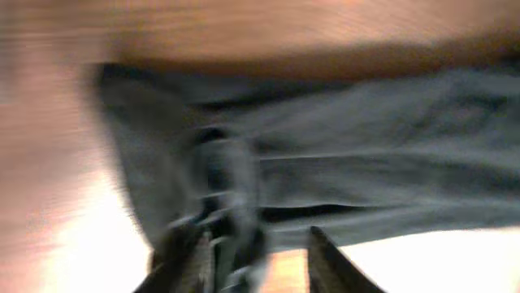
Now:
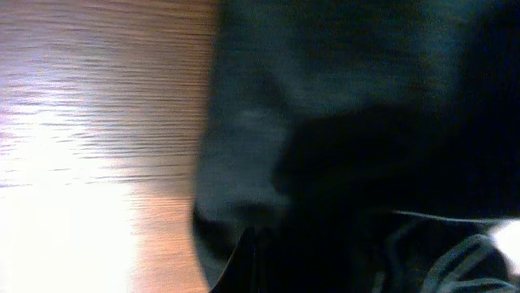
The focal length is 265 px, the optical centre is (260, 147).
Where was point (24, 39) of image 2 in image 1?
[59, 172]
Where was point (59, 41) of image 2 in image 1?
[72, 170]
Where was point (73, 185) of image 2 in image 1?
[92, 242]
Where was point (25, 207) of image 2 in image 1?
[71, 259]
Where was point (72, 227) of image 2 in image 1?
[98, 272]
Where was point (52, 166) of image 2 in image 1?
[79, 231]
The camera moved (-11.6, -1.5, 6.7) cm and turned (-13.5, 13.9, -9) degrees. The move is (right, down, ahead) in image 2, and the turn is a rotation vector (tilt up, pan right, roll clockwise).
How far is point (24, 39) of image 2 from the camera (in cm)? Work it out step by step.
Same point in image 1: (59, 172)
Lens distortion: small
Without the rotation = (59, 172) rotated by (13.5, -13.9, 9) degrees = (-72, 60)
Shift in x = -72 - 24 = -96 px
Pixels from centre = -72 - 260 = -332 px
Depth = (focal length × move right - pixels from centre × move ahead) / shift = (265 × (-11.6) - (-332) × 6.7) / (-96) = (-3074 - (-2224.4)) / (-96) = -849.6 / (-96) = 8.8 cm
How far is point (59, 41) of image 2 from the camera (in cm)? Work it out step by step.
Same point in image 1: (72, 170)
Lens distortion: small
Without the rotation = (72, 170) rotated by (13.5, -13.9, 9) degrees = (-50, 61)
Shift in x = -50 - 59 = -109 px
Pixels from centre = -50 - 260 = -310 px
Depth = (focal length × move right - pixels from centre × move ahead) / shift = (265 × (-11.6) - (-310) × 6.7) / (-109) = (-3074 - (-2077)) / (-109) = -997 / (-109) = 9.1 cm
